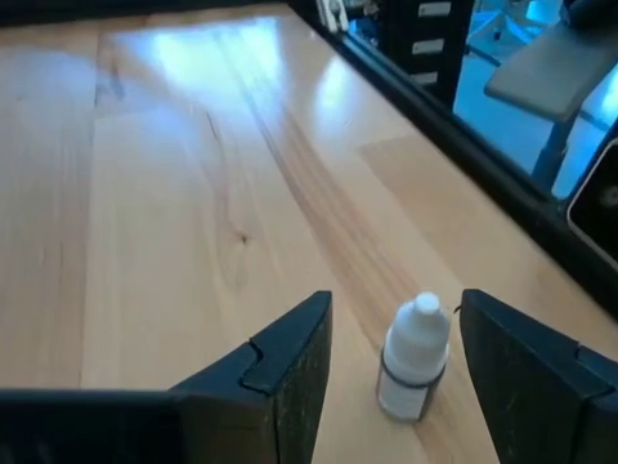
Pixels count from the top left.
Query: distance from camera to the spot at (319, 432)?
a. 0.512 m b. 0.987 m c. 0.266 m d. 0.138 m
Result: d.
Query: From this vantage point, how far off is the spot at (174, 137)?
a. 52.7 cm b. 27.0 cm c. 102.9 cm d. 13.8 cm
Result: b.
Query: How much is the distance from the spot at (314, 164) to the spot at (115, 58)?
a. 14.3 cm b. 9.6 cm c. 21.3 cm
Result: c.
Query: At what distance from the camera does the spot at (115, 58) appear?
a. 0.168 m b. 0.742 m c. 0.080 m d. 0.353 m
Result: d.
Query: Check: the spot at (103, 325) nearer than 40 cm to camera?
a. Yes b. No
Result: a.
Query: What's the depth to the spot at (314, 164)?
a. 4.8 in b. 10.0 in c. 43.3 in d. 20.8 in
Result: b.
